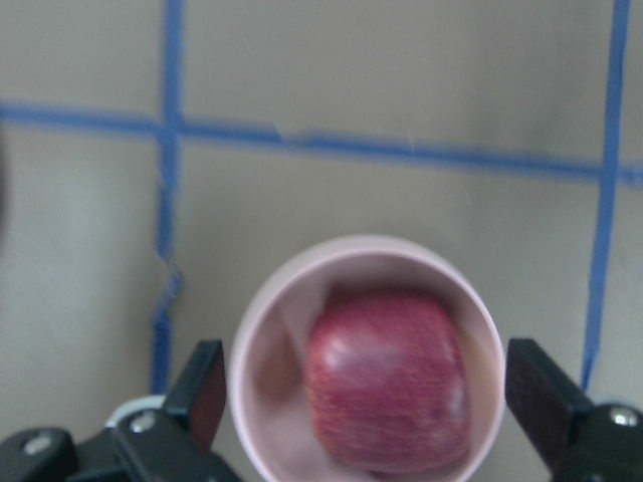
Prompt: Depth to the spot at (288, 345), please. I need it in cm.
Response: 22

Prompt: Next, the distance between the spot at (288, 345) and the spot at (476, 63). I need it in cm.
Response: 18

Prompt: Give me the range from the camera to the spot at (277, 295). I need it in cm.
Response: 21

Prompt: Depth-wise, the spot at (20, 453) or the spot at (181, 177): which comes first?
Response: spot at (20, 453)

